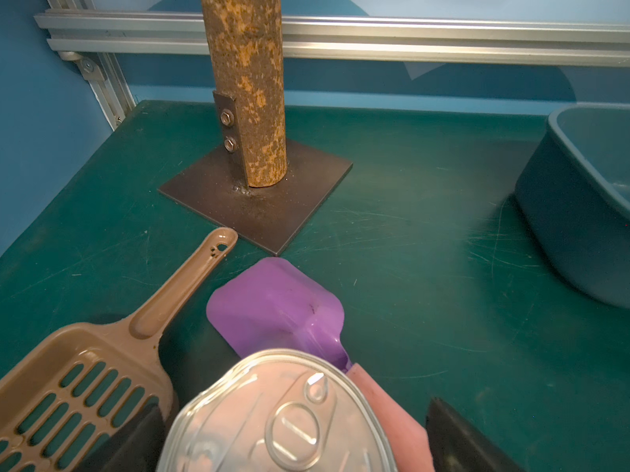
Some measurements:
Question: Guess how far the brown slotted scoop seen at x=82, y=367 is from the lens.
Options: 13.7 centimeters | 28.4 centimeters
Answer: 13.7 centimeters

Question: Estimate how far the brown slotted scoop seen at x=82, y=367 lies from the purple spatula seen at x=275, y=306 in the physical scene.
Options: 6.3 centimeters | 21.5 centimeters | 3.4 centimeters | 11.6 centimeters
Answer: 11.6 centimeters

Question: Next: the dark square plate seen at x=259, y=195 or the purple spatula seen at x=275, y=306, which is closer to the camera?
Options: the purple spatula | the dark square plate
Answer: the purple spatula

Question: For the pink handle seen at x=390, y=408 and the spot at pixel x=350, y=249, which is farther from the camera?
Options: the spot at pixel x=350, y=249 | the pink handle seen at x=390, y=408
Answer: the spot at pixel x=350, y=249

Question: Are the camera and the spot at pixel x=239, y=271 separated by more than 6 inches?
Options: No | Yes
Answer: Yes

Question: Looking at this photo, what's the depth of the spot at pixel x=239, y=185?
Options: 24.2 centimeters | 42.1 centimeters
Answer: 24.2 centimeters

